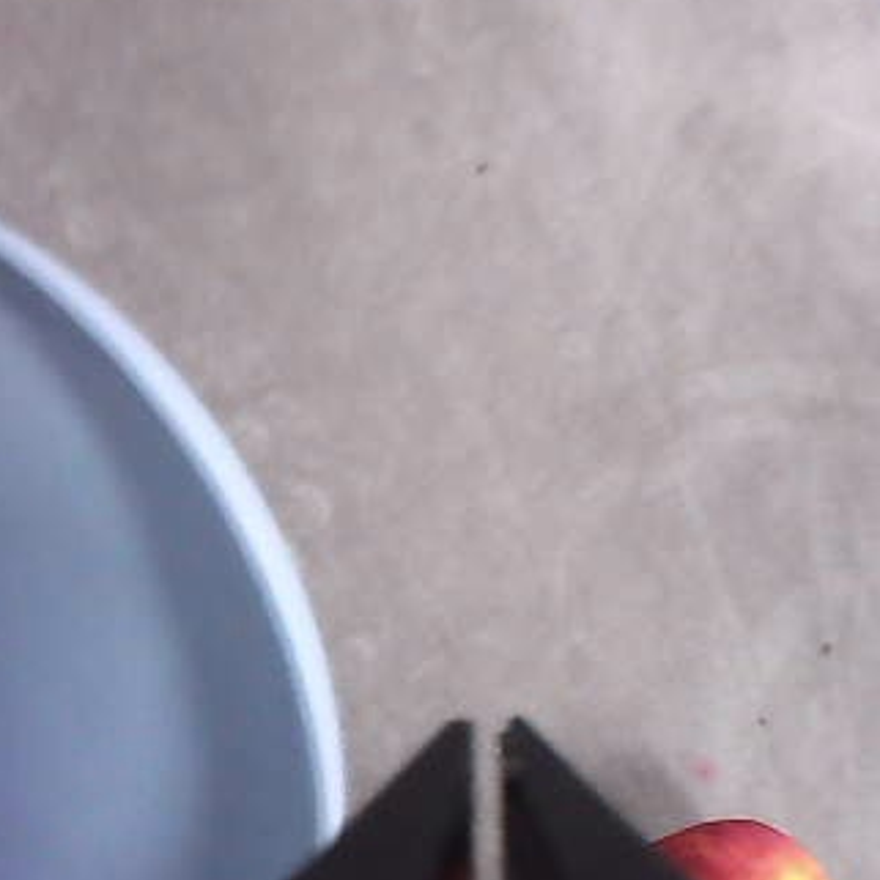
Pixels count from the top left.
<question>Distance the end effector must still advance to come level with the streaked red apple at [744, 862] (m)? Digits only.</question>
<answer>0.211</answer>
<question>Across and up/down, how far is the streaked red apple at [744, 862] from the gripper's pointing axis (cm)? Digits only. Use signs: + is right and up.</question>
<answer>(7.7, -16.2)</answer>
